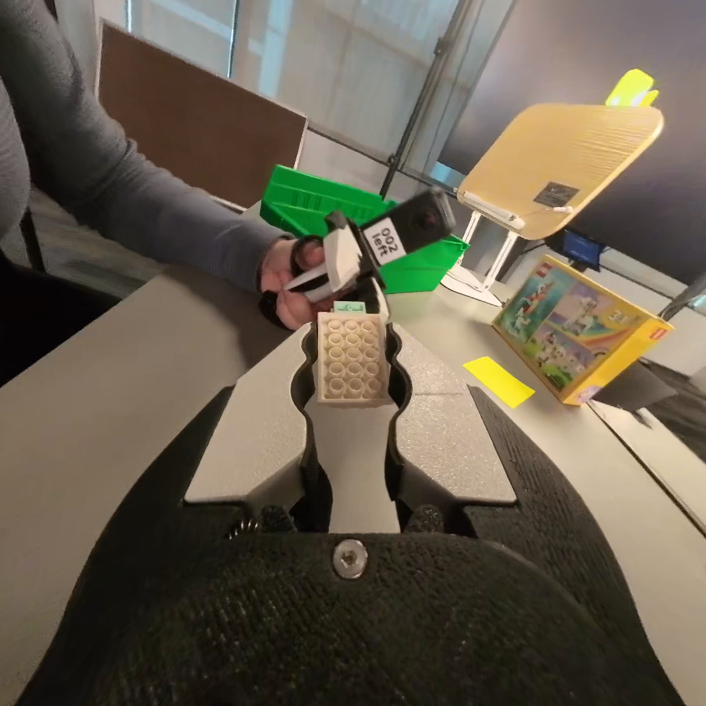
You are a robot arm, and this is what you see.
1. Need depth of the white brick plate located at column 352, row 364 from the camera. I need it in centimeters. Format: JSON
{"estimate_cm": 13.3}
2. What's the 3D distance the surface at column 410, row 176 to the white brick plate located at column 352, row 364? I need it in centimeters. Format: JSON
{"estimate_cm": 307.4}
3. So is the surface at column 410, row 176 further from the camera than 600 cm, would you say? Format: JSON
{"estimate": false}
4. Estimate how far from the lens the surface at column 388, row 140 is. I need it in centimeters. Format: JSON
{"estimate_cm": 256.1}
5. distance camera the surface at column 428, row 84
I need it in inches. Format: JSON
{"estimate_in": 35.0}
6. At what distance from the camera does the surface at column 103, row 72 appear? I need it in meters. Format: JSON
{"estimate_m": 2.181}
